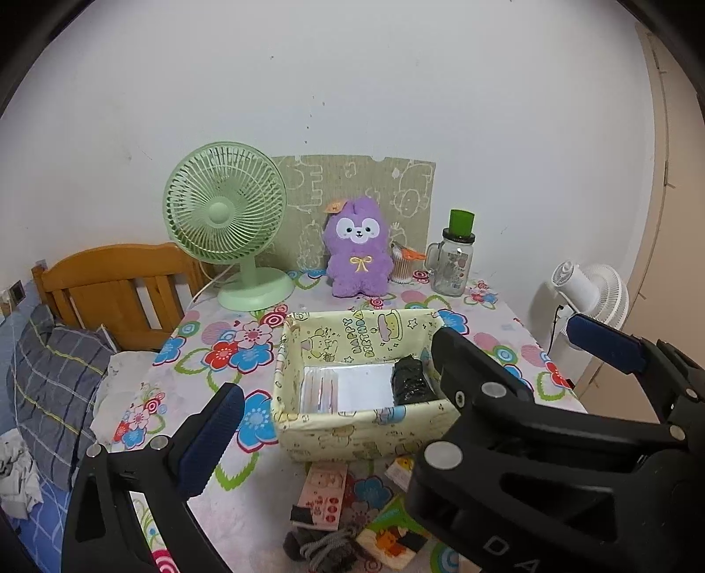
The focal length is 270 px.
> how far away is the point at (405, 105) from the camera in this shot
487 millimeters.
> What is the distance between the camera and the point at (161, 117)?
414 millimeters.
> Tell me how far into the scene the point at (368, 435) sits, measured from the camera.
234 millimeters.
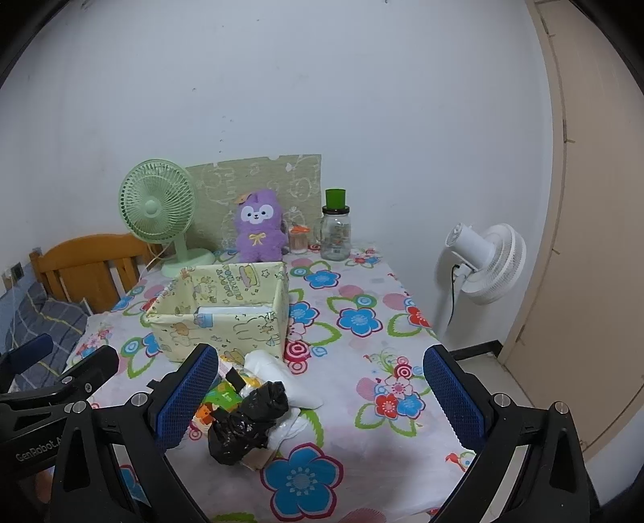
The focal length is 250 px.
> how far away is the point at (465, 111) from the camera in this shot
621 millimeters.
> What is the distance between the camera and the point at (207, 76)?
515 millimeters.
> Tell me how far into the scene the point at (357, 254) sits, measured from the camera.
713 millimeters.
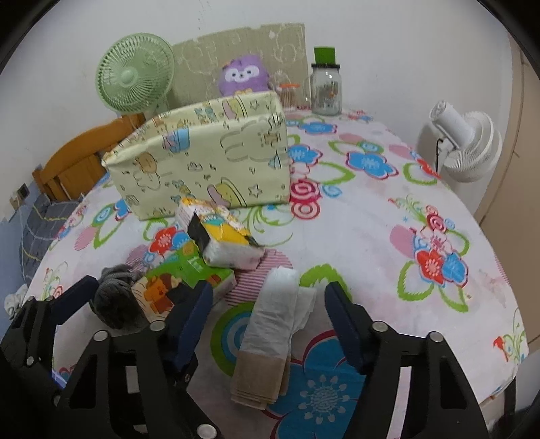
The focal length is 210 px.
> how far away is the point at (156, 229) from the camera in this shot
223 millimeters.
> What is the distance between the camera and the point at (370, 163)?
273 millimeters.
> Tell me how far into the scene the point at (183, 321) sits, measured from the camera.
78 millimeters.
